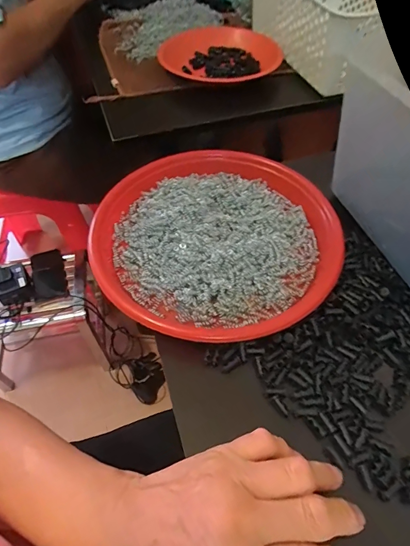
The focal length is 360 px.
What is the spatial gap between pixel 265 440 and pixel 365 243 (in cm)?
23.3

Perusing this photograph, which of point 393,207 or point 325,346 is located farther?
point 393,207

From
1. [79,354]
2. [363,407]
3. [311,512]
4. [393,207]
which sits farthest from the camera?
[79,354]

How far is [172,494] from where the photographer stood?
20.8 cm

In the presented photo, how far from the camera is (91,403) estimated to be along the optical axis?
1.095 metres

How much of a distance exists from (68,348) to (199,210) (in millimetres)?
856

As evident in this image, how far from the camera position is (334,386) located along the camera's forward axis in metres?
0.280

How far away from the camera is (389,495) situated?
23.8 centimetres

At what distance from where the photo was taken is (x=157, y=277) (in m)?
0.338

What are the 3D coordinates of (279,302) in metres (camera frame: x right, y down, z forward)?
(0.067, 0.027, 0.326)

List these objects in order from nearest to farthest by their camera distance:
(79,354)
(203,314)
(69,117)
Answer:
(203,314) < (69,117) < (79,354)

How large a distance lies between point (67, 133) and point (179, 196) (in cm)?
52.5

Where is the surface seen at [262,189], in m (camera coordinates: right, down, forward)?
(0.065, -0.094, 0.410)

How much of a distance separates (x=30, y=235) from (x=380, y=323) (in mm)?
1345

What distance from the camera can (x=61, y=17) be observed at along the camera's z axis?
0.661m

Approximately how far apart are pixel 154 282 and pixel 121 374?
0.776 meters

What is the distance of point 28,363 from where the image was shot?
109.2cm

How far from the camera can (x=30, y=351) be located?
3.556ft

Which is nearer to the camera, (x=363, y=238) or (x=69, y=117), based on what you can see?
(x=363, y=238)

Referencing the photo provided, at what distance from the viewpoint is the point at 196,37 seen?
62.6 centimetres

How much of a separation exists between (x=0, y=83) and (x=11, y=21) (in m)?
0.090

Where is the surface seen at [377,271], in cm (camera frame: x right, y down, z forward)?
(16.4, -0.1, 34.5)

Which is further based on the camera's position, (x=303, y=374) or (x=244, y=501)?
(x=303, y=374)
